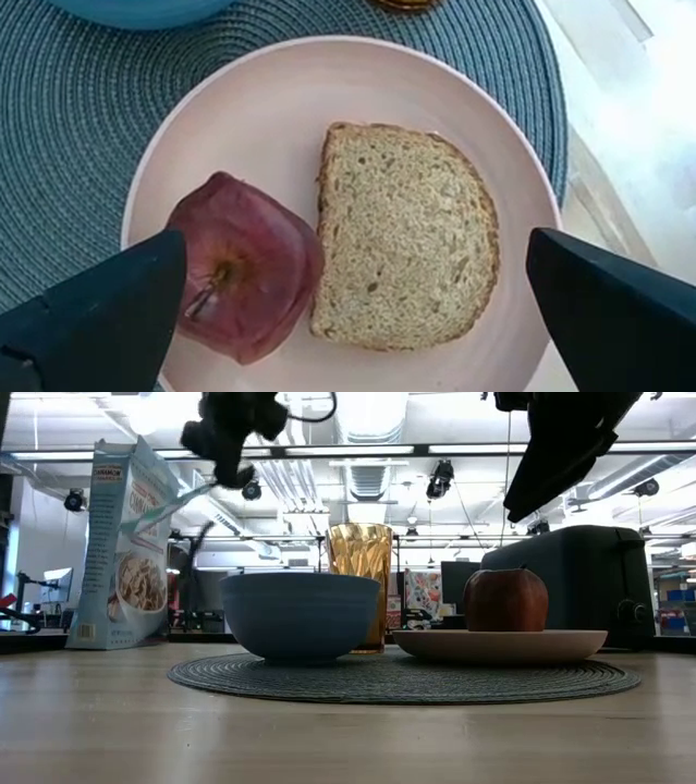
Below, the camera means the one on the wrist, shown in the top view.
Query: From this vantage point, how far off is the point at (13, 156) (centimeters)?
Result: ~23.4cm
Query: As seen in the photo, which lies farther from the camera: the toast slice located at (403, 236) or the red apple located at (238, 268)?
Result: The toast slice
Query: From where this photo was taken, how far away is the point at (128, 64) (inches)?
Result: ~10.0in
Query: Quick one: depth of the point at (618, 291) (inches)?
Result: ~3.2in
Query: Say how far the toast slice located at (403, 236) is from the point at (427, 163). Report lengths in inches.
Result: ~1.5in
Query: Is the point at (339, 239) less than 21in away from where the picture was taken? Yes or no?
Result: Yes
